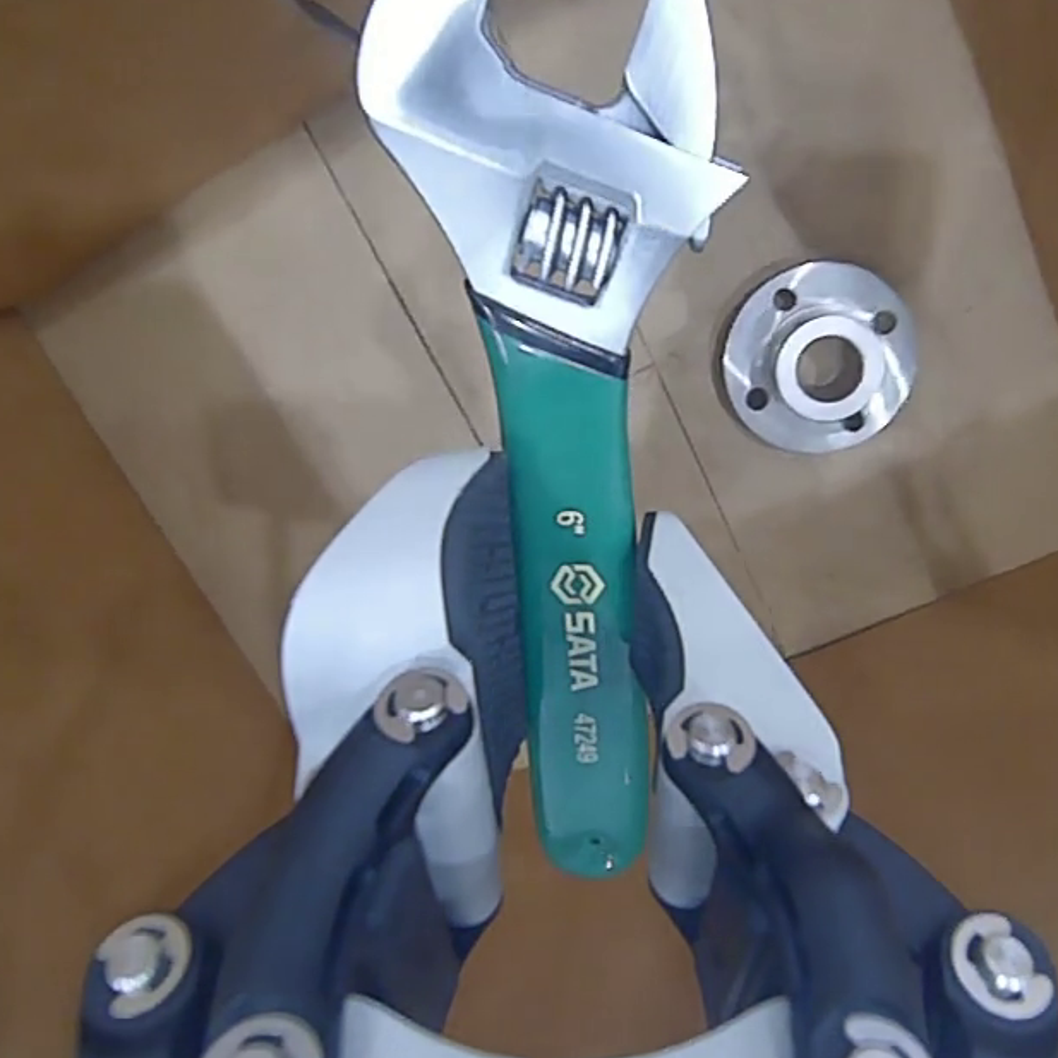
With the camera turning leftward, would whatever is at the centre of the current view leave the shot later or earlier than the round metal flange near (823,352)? Later.
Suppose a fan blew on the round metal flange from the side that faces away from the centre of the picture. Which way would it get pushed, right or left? Left.
